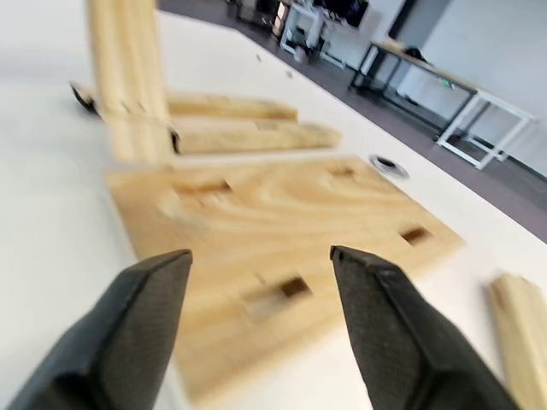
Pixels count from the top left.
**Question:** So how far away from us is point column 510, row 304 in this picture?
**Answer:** 19.3 cm.

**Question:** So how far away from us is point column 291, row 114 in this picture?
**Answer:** 35.7 cm.

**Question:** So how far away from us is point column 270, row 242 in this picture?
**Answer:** 16.9 cm.

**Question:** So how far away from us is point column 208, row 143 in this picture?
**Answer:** 24.1 cm.

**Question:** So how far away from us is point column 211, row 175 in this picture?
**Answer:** 20.4 cm.

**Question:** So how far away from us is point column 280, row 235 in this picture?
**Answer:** 17.6 cm.

